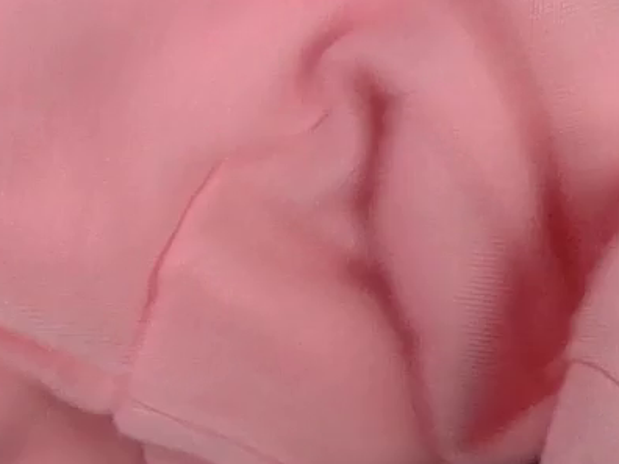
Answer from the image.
Going by depth from the camera, is the surface at x=144, y=244 the nearer one relative to the surface at x=500, y=146?
(1) Yes (2) No
Answer: 2
Estimate how far the surface at x=261, y=377 lies from the surface at x=440, y=36 in the physical scene.
(1) 60 mm (2) 92 mm
Answer: 1
Estimate depth: the surface at x=543, y=107.
(1) 213 mm (2) 143 mm
Answer: 2
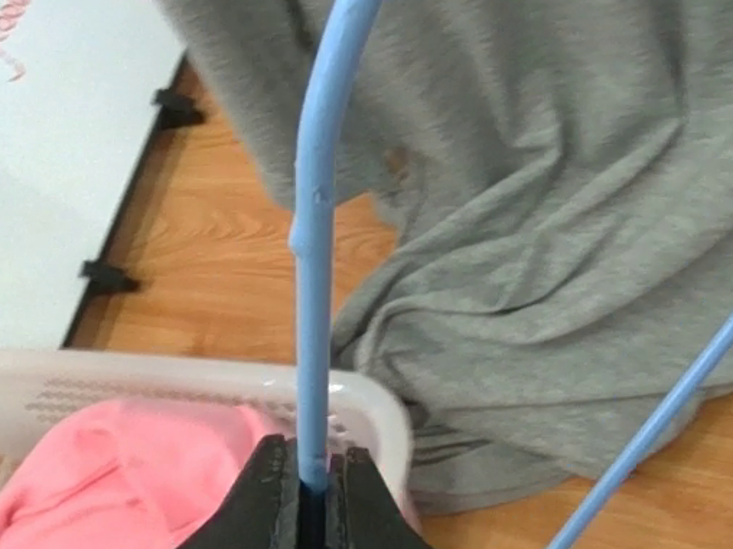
Going by depth from the camera, is the surface at x=201, y=169 the nearer one relative to the surface at x=699, y=492?
(1) Yes (2) No
Answer: 2
Estimate how far the surface at x=132, y=206 lies from the surface at x=214, y=179 in the physical scene.
(1) 68 mm (2) 18 mm (3) 9 mm (4) 35 mm
Answer: 1
Estimate depth: the surface at x=295, y=463.
(1) 55 mm (2) 83 mm (3) 126 mm
Answer: 3
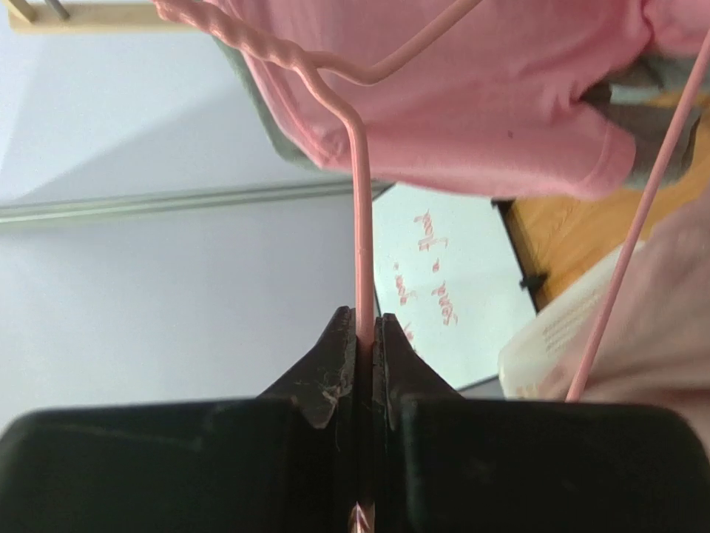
Going by depth from the camera, is the surface at x=51, y=49 the nearer one relative to the surface at x=531, y=36?
(1) Yes (2) No
Answer: 2
Estimate how far the surface at x=241, y=511 lies from the surface at x=51, y=49 in the physical scene.
(1) 109 mm (2) 409 mm (3) 212 mm (4) 792 mm
Answer: 4
Estimate depth: the surface at x=436, y=91.
(1) 294 mm (2) 142 mm
Answer: 1
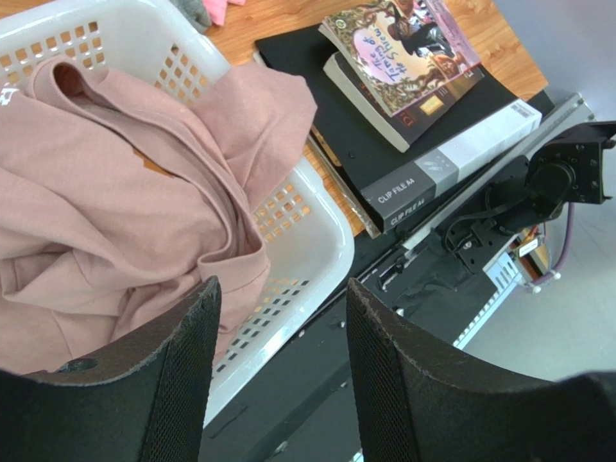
Going by depth from the camera, is the surface at x=568, y=84 the nearer one relative to the surface at x=271, y=192?
(1) Yes (2) No
Answer: 2
Estimate how far the surface at x=568, y=84 lies from the surface at x=421, y=123 in the physical scene.
(1) 800 mm (2) 380 mm
Answer: 2
Estimate depth: the surface at x=202, y=57.
(1) 653 mm (2) 298 mm (3) 1428 mm
Answer: 2
